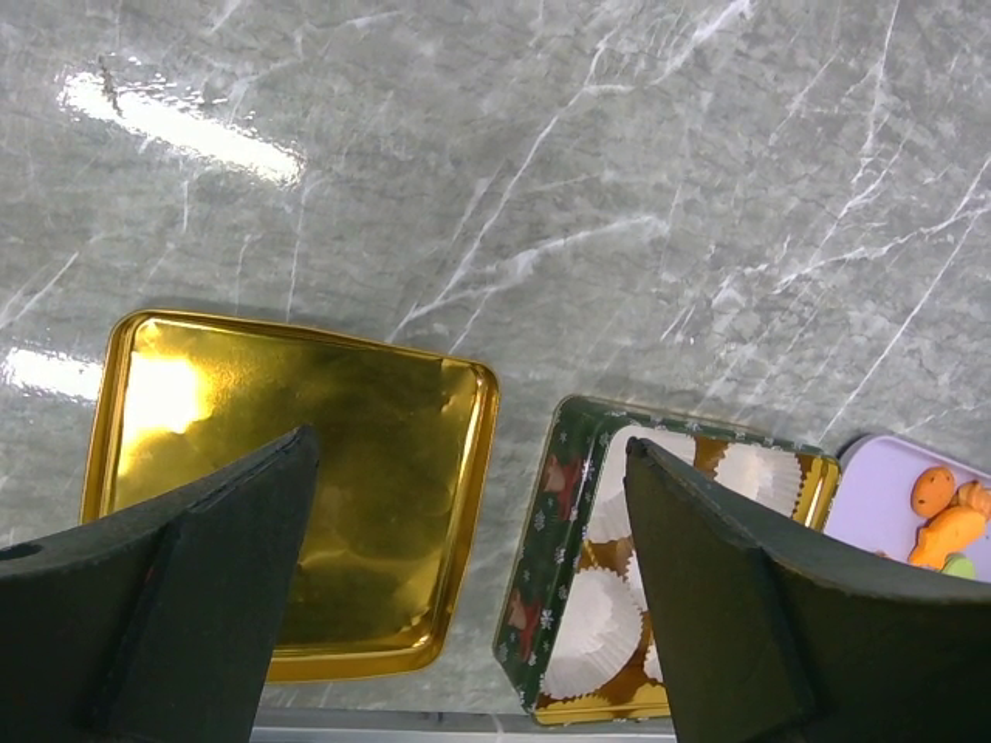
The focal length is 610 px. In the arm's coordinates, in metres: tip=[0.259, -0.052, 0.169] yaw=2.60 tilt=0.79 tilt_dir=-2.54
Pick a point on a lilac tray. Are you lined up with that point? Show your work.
Lilac tray: pixel (872, 517)
Where the gripper would land if lowered vertically: (358, 359)
Offset right in the picture ≈ 0.383 m
Offset up in the picture ≈ -0.140 m
Picture right, in the arm's axes = (cos(yaw), sin(yaw)) = (cos(2.60), sin(2.60)) = (-0.857, 0.516)
Picture up, in the arm's axes = (-sin(yaw), cos(yaw)) = (-0.516, -0.857)
Move = offset right · picture right + offset up · picture up = 0.383 · (-0.857, 0.516) + (-0.140) · (-0.516, -0.857) = (-0.256, 0.318) m
New position = tip + move = (0.259, -0.052) + (-0.256, 0.318) = (0.003, 0.266) m
Length of the move = √((-0.256)² + 0.318²) = 0.408 m
Lined up (within 0.02 m)? 0.408 ≥ 0.02, so no
